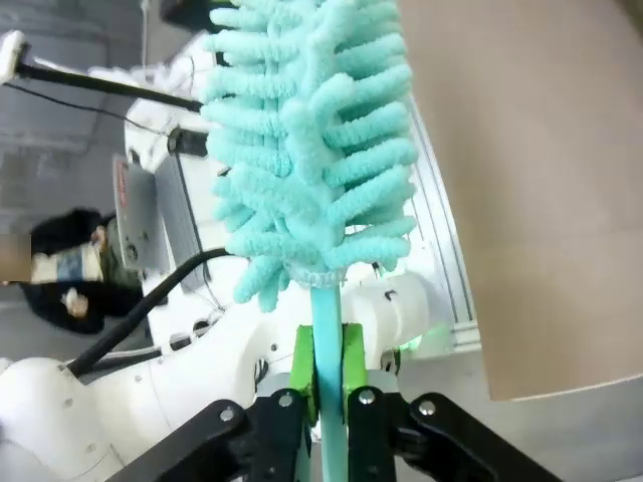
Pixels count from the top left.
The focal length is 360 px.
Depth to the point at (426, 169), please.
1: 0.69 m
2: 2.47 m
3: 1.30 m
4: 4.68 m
1
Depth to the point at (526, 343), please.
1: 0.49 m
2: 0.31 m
1
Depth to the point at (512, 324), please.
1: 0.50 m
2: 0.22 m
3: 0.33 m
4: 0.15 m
1
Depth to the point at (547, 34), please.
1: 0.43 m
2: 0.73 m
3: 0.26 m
1
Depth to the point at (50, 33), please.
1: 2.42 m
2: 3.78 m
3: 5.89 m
1
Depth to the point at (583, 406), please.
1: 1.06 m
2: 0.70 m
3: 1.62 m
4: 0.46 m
1
